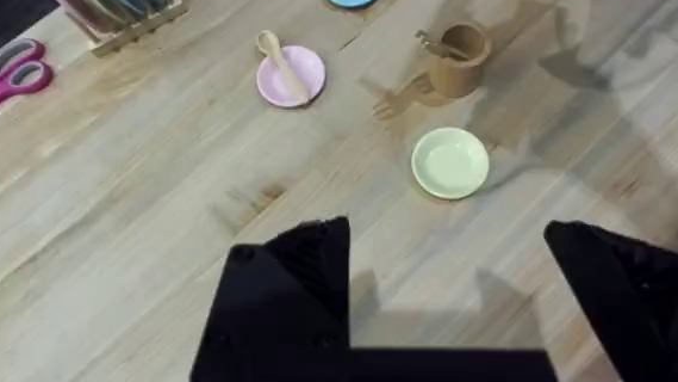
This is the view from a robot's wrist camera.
**Let's figure out how wide the pale yellow plate located at column 451, row 158 is. Report lengths in mm. A rough figure will do. Answer in JSON.**
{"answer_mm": 77}

**What's the as-the-crow-flies distance from the pale yellow plate located at column 451, row 158 to the small wooden spoon located at column 267, row 42 (mm)? A rough figure will do. Answer in JSON.**
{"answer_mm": 255}

